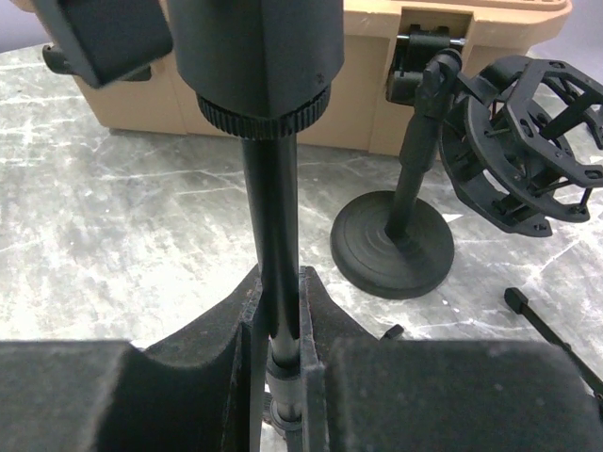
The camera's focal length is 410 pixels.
Query: Please tell me the depth of pixel (421, 120) as seen from the camera. In mm, please.
Result: 248
Query: Please tell me the depth of pixel (268, 260) as seen from the camera. In mm, please.
Result: 101
Query: Please tell me the depth of pixel (546, 232) as seen from the camera. In mm, please.
Result: 225
Query: Please tell me the depth of pixel (62, 167) as seen from the camera. In mm, please.
Result: 437
Query: Please tell me the depth of pixel (492, 112) as seen from the camera. In mm, please.
Result: 224
